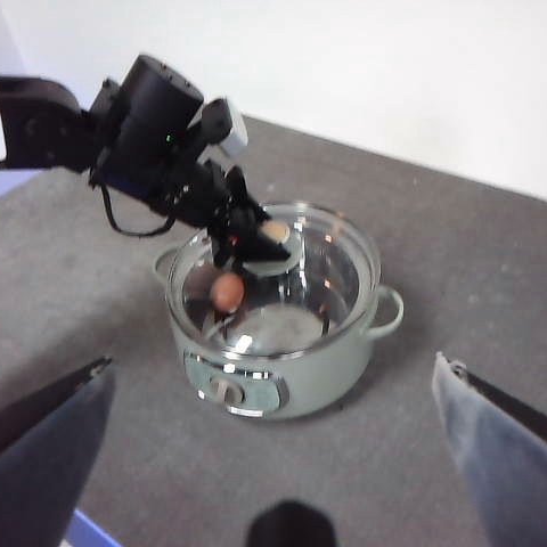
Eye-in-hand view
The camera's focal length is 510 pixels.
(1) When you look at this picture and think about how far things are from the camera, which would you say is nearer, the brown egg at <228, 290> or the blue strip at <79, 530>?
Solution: the blue strip
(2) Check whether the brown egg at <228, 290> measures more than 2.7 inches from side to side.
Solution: nope
